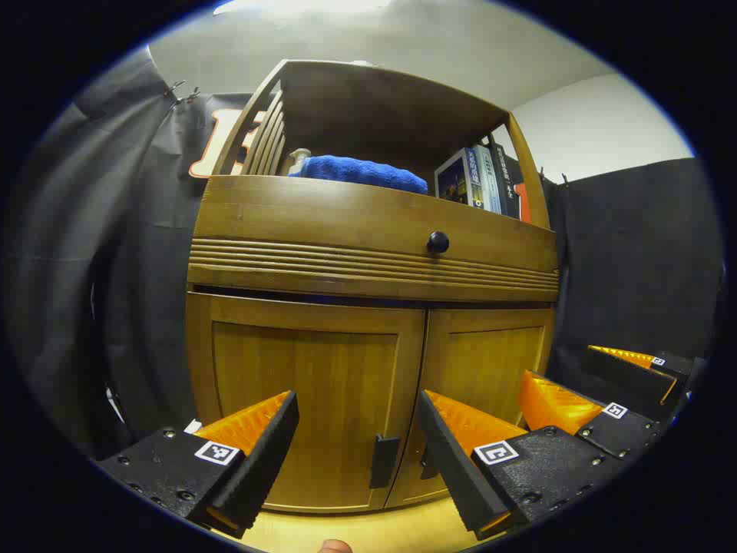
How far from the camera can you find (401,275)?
0.837 feet

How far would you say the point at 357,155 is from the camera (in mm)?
630

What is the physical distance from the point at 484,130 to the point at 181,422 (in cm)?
127.9

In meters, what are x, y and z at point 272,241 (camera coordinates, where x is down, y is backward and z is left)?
(-0.040, -0.229, 0.095)

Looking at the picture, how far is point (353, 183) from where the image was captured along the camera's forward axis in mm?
287

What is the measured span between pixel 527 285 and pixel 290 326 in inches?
12.49

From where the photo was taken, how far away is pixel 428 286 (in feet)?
0.86

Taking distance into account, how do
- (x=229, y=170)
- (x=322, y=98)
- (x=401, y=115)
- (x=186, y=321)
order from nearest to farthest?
(x=186, y=321) → (x=229, y=170) → (x=322, y=98) → (x=401, y=115)

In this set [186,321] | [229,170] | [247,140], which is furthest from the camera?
[247,140]

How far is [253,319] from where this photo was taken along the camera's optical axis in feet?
0.71

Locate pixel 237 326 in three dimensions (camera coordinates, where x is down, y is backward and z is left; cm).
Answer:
(5.6, -21.4, 13.0)

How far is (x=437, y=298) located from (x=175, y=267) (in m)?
0.59

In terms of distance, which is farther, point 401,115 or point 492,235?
point 401,115

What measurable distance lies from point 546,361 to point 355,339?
34.5 cm

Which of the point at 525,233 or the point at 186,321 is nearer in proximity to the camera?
the point at 186,321

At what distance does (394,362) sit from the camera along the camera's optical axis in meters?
0.26

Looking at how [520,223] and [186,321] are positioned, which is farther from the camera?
[520,223]

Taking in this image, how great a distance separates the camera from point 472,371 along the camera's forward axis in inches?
11.15

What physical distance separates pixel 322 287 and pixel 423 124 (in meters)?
0.59

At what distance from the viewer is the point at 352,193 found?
257 millimetres

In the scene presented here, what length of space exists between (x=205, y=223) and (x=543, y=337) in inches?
19.86

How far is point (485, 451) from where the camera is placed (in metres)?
0.06

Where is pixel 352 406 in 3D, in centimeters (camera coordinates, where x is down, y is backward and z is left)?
(16.8, -24.4, 1.7)
